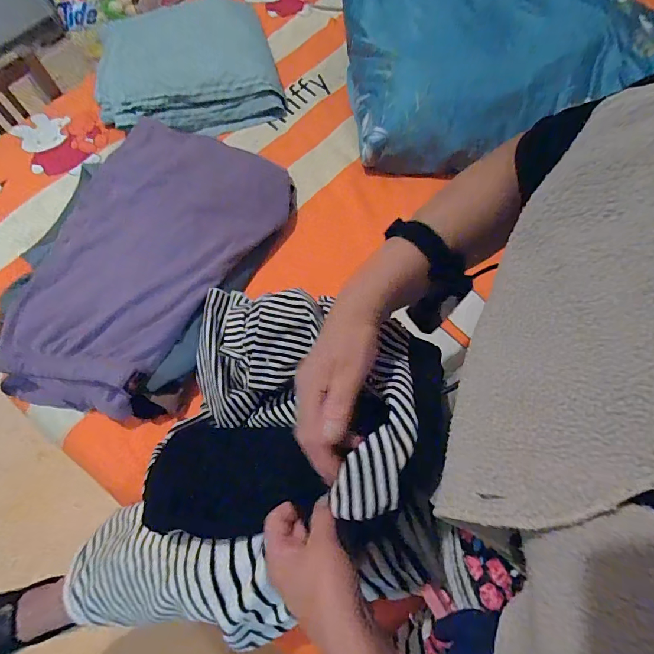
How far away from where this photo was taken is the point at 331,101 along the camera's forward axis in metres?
0.753

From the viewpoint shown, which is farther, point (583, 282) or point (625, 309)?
point (583, 282)

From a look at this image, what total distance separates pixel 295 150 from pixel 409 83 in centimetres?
23.5

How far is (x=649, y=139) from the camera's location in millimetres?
204

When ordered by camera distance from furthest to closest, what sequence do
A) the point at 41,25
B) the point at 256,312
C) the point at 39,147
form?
the point at 41,25, the point at 39,147, the point at 256,312

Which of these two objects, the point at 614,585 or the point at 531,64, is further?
the point at 531,64

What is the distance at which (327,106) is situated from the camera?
74.1cm

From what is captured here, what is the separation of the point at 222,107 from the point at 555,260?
728 mm

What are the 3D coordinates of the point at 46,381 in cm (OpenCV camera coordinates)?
(-37.6, 7.3, 56.1)

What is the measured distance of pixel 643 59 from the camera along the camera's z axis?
574 millimetres

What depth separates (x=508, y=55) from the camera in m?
0.604

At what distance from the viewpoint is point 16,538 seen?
2.919 ft

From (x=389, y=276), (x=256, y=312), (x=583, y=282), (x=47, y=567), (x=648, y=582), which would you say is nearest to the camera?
(x=648, y=582)

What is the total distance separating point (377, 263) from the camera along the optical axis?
35.8 centimetres

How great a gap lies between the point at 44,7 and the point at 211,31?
5.064ft

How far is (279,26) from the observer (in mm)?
882

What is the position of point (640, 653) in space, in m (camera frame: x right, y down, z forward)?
(0.121, 0.126, 0.157)

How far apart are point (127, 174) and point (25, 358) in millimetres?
310

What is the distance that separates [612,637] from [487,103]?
659mm

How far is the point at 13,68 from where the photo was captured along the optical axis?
85.0cm

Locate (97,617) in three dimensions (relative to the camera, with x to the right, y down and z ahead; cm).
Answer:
(-29.0, 36.8, 53.5)

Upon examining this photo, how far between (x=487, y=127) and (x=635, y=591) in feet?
2.051

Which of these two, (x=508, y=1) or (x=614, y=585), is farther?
(x=508, y=1)
